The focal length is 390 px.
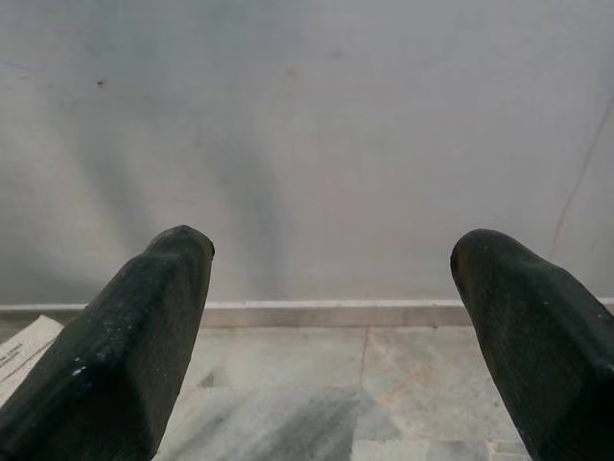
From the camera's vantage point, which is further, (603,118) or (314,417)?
(314,417)

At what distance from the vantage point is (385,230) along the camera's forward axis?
845 millimetres

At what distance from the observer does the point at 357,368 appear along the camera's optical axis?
0.919m

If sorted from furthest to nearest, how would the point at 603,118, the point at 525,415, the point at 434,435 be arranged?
the point at 434,435
the point at 603,118
the point at 525,415

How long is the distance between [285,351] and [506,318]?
937mm

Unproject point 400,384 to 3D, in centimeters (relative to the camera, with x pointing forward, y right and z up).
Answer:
(88.1, 21.2, -36.2)

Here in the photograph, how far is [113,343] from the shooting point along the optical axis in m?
0.056

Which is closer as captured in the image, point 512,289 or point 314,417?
point 512,289

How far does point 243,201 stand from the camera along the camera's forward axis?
0.831 metres

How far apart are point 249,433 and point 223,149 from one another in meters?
0.604

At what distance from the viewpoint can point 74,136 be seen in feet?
2.571

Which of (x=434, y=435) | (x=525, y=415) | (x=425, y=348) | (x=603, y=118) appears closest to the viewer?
(x=525, y=415)

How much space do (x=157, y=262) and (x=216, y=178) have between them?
0.761 meters

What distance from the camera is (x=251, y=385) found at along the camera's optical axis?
89.8 cm

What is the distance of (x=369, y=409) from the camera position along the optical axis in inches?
33.20

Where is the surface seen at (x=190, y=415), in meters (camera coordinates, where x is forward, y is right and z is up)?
(0.860, -0.264, -0.423)

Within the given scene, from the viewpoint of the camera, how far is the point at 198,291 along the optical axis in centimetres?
8.8

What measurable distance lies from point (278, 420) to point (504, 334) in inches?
34.11

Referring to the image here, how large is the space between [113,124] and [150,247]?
79.8cm

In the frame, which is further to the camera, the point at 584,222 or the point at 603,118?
the point at 584,222

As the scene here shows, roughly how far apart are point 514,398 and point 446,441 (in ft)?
2.809

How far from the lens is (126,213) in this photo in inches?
33.77

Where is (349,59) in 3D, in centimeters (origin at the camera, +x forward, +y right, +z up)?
(64.4, 7.0, 28.1)
